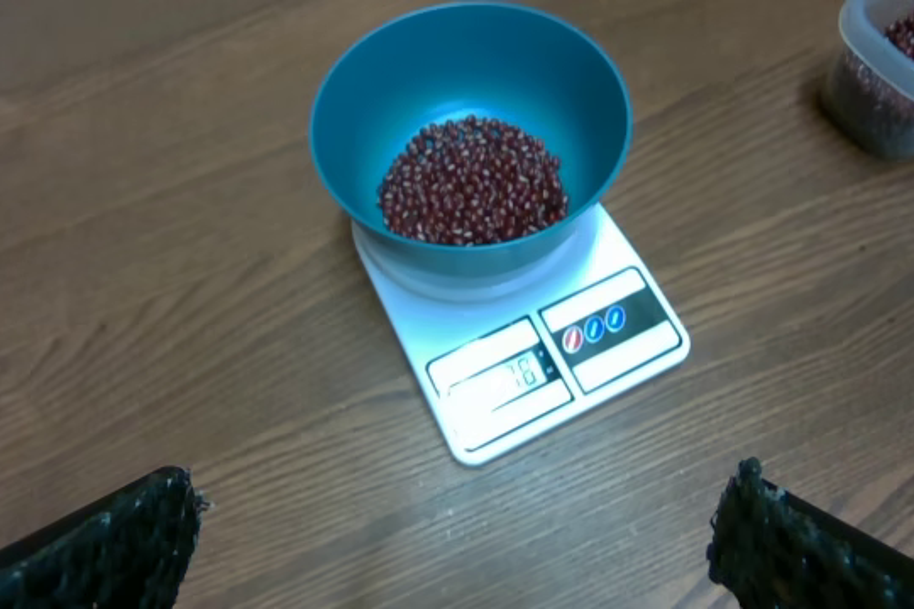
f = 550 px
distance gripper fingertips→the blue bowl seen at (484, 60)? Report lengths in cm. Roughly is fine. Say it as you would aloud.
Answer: Thirty-one centimetres
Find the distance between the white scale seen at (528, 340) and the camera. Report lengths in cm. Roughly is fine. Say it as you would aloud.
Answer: Thirty-two centimetres
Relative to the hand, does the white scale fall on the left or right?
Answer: Right
